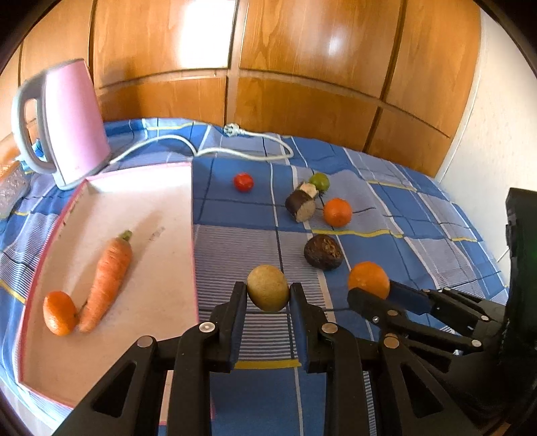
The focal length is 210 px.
**Question:** I'm wondering whether the round yellow-brown fruit is less wide than 1.1 cm.
[A] Yes
[B] No
**Answer:** [B]

**Question:** What's the camera depth reading for the carrot?
[A] 19.1 cm
[B] 13.6 cm
[C] 26.8 cm
[D] 9.7 cm
**Answer:** [B]

**Question:** Estimate the true distance between the carrot near (106,280) and the pink tray near (161,198).
[A] 14.5 cm
[B] 65.3 cm
[C] 30.7 cm
[D] 138.7 cm
**Answer:** [A]

